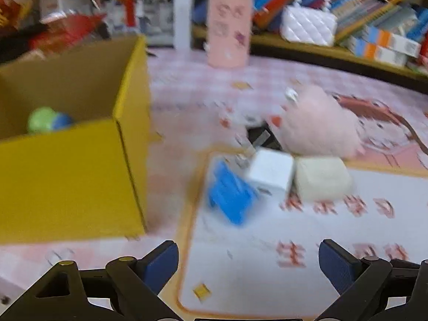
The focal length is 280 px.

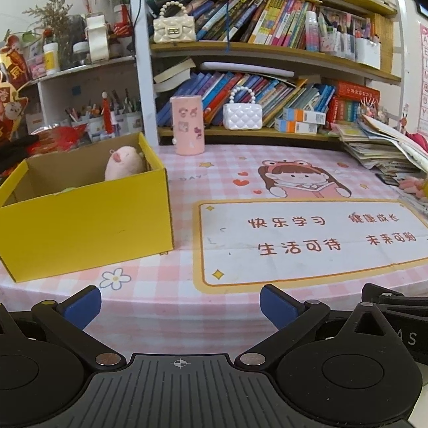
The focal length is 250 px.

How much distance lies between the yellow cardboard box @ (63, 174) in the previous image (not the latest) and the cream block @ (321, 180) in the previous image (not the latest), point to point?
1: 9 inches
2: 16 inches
1
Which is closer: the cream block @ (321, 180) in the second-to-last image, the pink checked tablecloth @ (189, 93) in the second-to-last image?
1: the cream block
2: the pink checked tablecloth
1
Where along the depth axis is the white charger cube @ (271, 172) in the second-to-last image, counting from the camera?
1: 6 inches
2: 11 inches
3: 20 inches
2
